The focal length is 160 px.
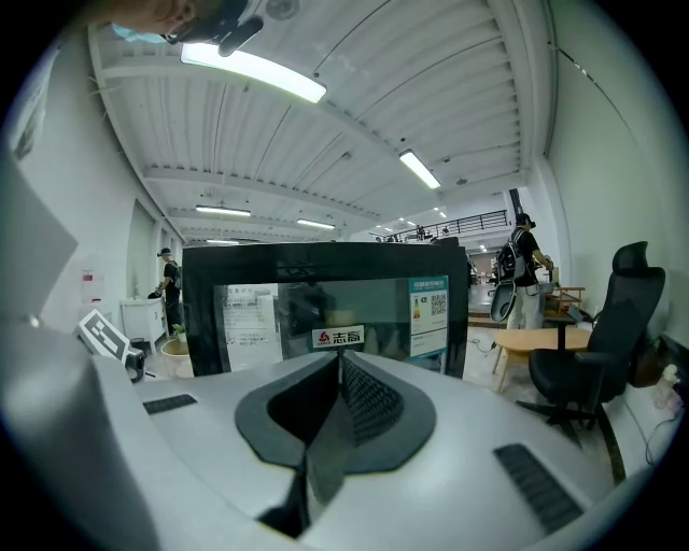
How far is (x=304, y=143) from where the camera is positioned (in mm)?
1874

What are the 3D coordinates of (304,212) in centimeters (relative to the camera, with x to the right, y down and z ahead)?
(-111.5, -161.1, 418.4)

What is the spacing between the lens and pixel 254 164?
6.938ft

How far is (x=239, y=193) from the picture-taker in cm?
283.9

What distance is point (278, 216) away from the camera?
430.1 cm

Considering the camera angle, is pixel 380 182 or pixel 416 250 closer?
pixel 416 250

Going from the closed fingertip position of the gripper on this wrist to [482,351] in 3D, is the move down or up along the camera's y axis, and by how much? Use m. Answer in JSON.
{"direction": "down", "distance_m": 0.983}

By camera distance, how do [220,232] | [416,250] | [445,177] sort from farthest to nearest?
[220,232]
[445,177]
[416,250]

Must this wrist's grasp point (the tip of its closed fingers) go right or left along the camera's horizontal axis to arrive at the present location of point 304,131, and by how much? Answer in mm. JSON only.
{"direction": "left", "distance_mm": 519}

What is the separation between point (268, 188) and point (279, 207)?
1.026 m

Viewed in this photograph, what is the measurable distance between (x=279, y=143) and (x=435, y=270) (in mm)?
2590

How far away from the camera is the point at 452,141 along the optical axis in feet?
5.607

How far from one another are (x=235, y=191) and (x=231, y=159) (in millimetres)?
974

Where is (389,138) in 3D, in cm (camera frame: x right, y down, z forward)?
(60.0, -183.4, 181.8)

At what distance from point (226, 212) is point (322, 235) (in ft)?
9.319

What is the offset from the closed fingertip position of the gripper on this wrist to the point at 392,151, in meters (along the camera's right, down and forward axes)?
(0.686, -1.797, 1.875)

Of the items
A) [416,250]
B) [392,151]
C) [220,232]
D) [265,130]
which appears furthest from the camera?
[220,232]

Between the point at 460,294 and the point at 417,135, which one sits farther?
the point at 417,135

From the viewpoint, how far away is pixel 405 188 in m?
3.162

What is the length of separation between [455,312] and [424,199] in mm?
4162

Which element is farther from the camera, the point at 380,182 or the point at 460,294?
the point at 380,182

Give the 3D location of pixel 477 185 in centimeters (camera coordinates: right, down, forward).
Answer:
(278.6, -182.4, 262.8)

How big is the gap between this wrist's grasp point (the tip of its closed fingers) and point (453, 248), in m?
0.226

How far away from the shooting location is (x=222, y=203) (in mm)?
3071

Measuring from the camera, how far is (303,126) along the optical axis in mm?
1575

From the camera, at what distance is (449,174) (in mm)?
2505

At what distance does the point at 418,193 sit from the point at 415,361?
13.064 feet
